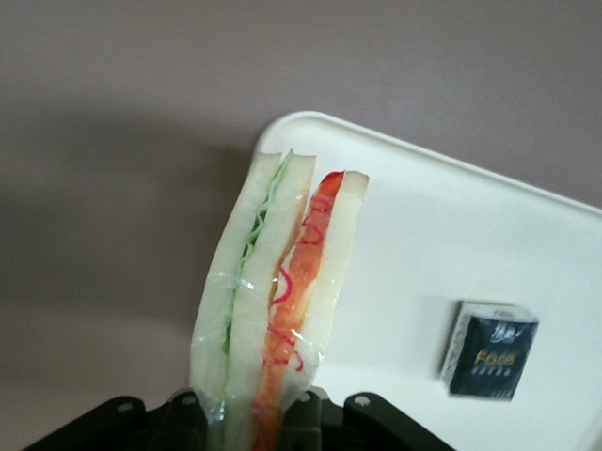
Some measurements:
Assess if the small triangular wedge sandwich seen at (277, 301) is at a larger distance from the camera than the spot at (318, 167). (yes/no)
no
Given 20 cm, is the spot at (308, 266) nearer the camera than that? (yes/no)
yes
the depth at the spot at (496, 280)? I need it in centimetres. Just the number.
29.1
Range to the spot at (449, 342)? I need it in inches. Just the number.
11.9
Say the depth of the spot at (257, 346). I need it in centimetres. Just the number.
11.0
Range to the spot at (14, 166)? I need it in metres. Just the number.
0.241
